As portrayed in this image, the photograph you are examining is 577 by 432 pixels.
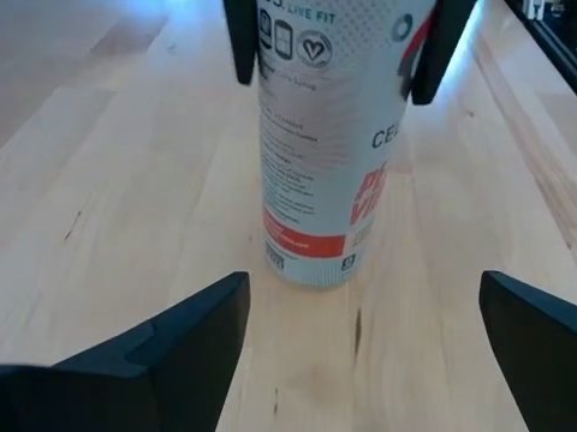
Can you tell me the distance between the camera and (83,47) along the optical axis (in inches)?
14.73

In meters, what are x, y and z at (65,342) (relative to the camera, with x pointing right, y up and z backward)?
(-0.101, -0.058, -0.186)

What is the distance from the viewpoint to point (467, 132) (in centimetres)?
30.9

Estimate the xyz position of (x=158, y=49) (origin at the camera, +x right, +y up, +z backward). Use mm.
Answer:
(-121, 156, -378)

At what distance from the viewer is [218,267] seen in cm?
21.6

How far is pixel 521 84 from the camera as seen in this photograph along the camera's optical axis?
14.40 inches

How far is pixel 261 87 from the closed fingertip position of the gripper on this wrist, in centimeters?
7.5

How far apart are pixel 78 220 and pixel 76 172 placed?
0.141 feet

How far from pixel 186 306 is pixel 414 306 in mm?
151

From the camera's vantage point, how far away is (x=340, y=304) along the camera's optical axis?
0.660 ft

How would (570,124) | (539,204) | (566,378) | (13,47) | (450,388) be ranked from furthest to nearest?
(13,47), (570,124), (539,204), (450,388), (566,378)

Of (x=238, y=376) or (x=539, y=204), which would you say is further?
(x=539, y=204)

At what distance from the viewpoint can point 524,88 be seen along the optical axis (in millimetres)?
363

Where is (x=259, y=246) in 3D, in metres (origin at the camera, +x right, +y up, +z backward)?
(-0.016, -0.018, -0.226)

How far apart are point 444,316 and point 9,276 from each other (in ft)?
0.737

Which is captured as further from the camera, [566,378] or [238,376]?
[238,376]

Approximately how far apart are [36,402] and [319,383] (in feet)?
0.494

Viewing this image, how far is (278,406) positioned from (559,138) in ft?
1.020

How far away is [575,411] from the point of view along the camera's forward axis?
0.065 m

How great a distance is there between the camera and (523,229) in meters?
0.239

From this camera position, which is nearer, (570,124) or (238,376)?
(238,376)

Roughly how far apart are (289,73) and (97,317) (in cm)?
15.1

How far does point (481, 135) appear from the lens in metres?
0.307

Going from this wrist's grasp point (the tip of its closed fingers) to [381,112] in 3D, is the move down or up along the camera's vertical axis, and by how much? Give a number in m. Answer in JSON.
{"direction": "up", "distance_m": 0.054}

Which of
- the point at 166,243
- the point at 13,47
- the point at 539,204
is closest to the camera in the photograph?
the point at 166,243

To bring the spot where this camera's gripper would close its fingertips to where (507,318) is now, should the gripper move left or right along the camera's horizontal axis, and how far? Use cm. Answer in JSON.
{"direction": "right", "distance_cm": 3.1}

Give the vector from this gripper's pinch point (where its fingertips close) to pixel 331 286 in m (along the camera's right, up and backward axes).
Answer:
(0.003, -0.017, -0.099)
